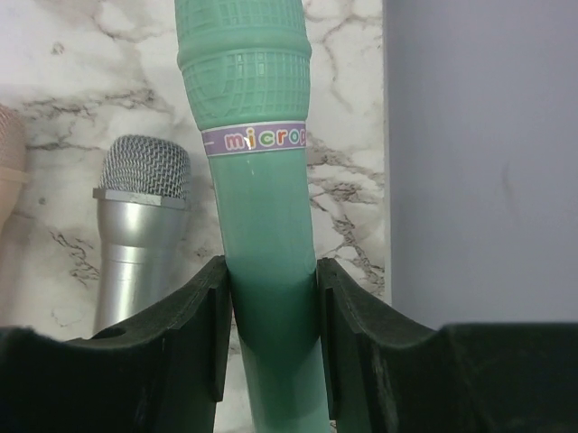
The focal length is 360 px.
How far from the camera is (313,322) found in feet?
0.427

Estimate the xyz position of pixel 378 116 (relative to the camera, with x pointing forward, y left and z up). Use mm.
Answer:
(282, -70, 81)

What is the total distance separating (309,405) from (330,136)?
0.607 ft

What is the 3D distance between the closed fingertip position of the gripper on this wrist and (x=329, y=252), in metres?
0.115

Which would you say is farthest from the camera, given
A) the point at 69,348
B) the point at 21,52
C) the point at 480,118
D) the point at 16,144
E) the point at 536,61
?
the point at 480,118

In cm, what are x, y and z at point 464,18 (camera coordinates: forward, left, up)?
(26.0, -12.9, 14.9)

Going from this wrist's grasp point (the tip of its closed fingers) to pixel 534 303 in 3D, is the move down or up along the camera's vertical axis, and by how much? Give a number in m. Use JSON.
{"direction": "down", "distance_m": 0.032}

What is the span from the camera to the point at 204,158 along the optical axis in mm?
225

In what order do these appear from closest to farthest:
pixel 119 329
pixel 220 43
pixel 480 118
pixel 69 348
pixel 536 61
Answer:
pixel 69 348 < pixel 119 329 < pixel 220 43 < pixel 536 61 < pixel 480 118

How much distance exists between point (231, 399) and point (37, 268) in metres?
0.139

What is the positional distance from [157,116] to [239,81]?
0.433ft

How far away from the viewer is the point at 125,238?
0.559 ft

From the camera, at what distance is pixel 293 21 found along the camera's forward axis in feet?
0.348

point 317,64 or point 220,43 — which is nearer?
point 220,43

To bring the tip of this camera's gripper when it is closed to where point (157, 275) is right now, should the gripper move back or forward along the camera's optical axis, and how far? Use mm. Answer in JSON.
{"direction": "forward", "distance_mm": 30}

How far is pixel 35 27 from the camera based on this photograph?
19.1 centimetres

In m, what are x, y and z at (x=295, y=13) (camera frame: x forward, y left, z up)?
(0.108, -0.001, 0.063)

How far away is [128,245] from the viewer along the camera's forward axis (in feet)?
0.562

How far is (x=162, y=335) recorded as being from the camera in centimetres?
6.7

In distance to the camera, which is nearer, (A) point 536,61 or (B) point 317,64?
(A) point 536,61

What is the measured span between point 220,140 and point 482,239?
0.209m

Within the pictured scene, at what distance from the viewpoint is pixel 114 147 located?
0.573ft

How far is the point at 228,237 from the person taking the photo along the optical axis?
0.399 ft

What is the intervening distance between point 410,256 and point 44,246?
0.863 ft

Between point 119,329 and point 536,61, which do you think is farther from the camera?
point 536,61

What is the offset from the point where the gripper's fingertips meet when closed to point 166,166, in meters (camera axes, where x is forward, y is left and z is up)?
(0.026, 0.056, 0.045)

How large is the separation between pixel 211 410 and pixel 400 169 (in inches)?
9.63
